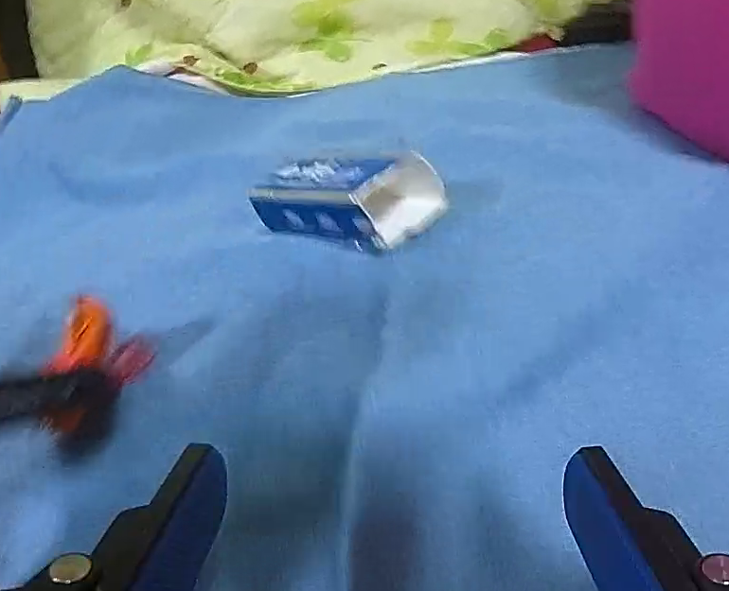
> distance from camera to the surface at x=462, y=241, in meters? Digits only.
0.302
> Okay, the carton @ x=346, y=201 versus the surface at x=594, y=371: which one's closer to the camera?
surface at x=594, y=371
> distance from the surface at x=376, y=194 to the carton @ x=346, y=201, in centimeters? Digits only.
1.5
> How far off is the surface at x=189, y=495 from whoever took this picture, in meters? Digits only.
0.099
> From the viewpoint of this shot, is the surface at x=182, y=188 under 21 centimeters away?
Nope.
